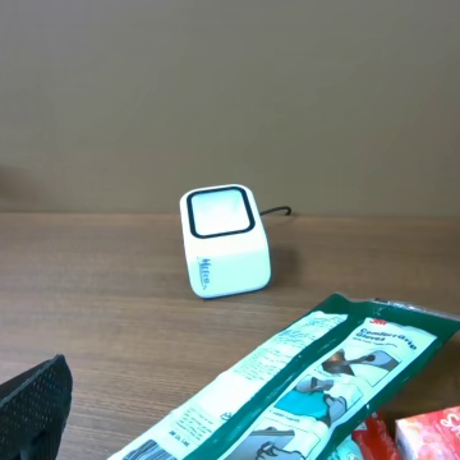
If the end effector travels 2 inches straight along where it's pointed, does it stop short of the packet seen at (281,408)? Yes or no?
Answer: Yes.
How should I move — left/right, up/down — so the gripper aims at the packet seen at (281,408)? Reply in plain English.
Answer: To face the packet seen at (281,408) head-on, the hand should translate 0.3 inches right and 5.9 inches down.
